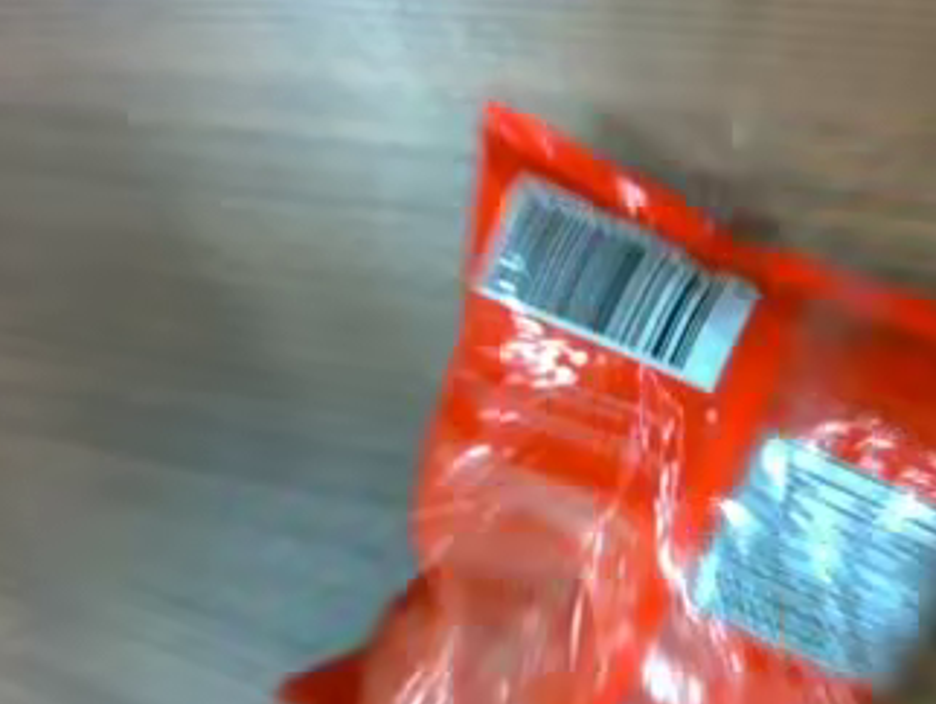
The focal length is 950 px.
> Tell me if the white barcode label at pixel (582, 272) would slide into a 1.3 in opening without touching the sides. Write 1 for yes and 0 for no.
1
